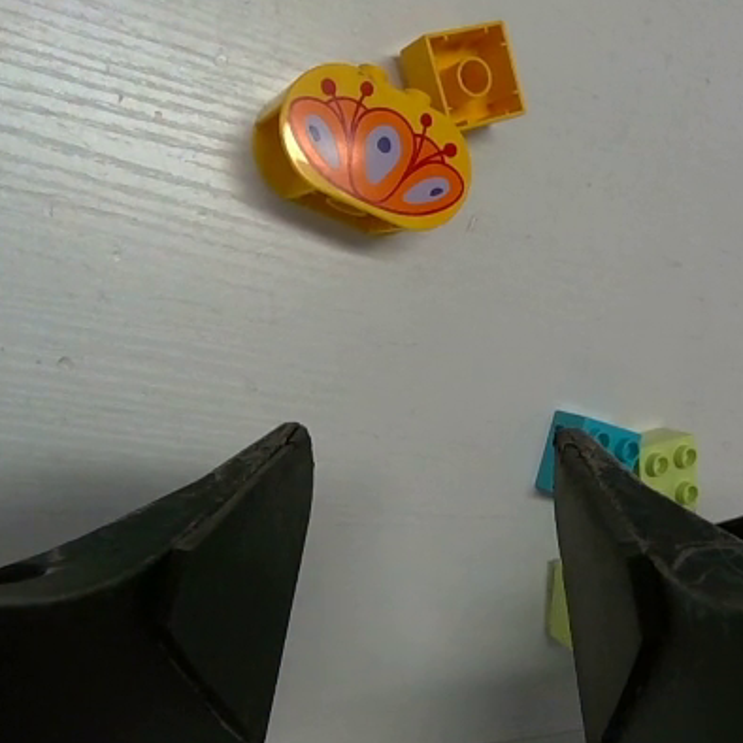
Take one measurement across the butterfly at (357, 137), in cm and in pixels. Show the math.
True size ≈ 5.7 cm
Endpoints: (293, 102), (460, 193)
Size in pixels = √((460 − 293)² + (193 − 102)²) = 190 px
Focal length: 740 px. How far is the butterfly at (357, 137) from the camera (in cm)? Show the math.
Depth = focal length × true size ÷ size in pixels = 740 × 5.7 ÷ 190 = 22.2 cm
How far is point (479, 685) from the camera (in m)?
0.293
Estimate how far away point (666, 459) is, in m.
0.303
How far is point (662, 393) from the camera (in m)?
0.329
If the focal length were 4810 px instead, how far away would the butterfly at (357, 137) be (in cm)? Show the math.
Depth = focal length × true size ÷ size in pixels = 4810 × 5.7 ÷ 190 = 144.3 cm
